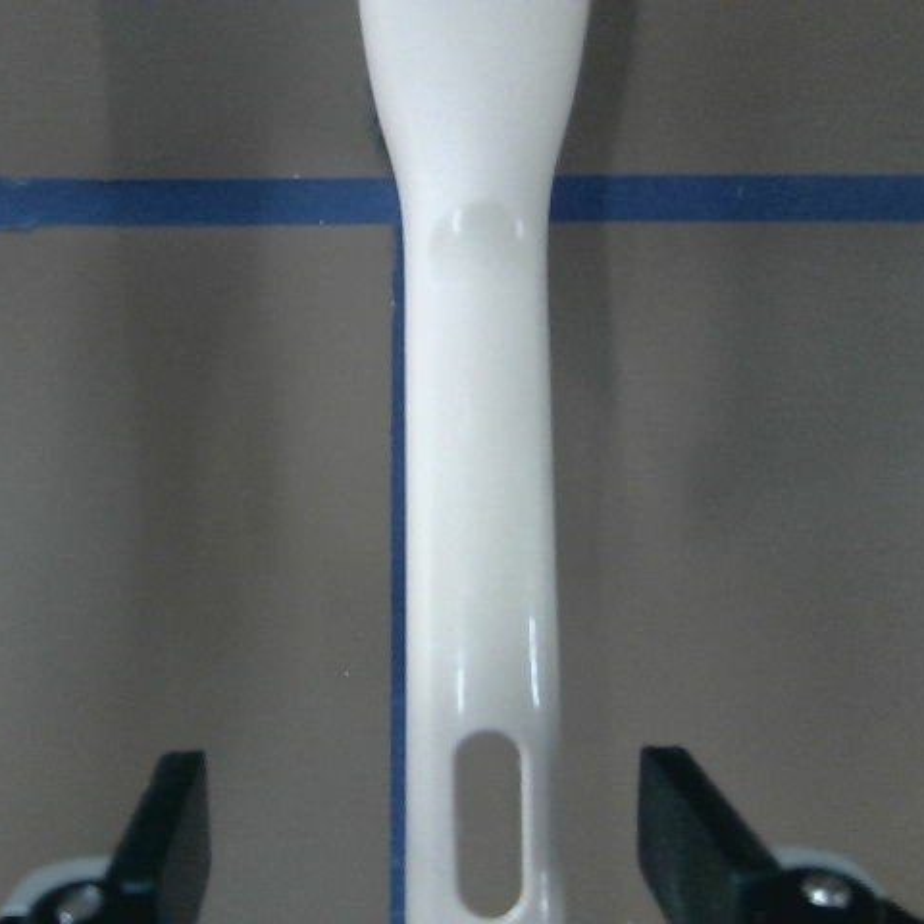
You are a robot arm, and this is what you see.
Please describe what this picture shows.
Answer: The picture shows a glossy white handle with a hole near one end, lying on a grey-brown surface marked with blue lines, with the dark fingers of a gripper at the lower edge.
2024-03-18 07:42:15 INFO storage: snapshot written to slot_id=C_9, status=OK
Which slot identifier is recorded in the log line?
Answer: C_9
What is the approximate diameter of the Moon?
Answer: About 3,474 kilometres.
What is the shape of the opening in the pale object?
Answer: An elongated slot with rounded ends.
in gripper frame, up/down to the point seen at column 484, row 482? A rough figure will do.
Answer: up: 0.06 m
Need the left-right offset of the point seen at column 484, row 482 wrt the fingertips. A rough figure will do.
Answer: right: 0.01 m
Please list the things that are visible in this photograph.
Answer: A white handled object, blue lines on a grey-brown surface, and two dark gripper fingers are visible.
